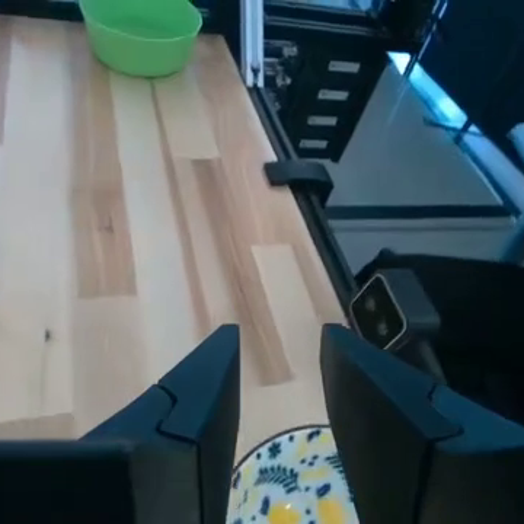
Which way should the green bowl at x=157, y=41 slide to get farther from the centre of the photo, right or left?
left
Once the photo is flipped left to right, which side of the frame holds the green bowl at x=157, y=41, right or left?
right
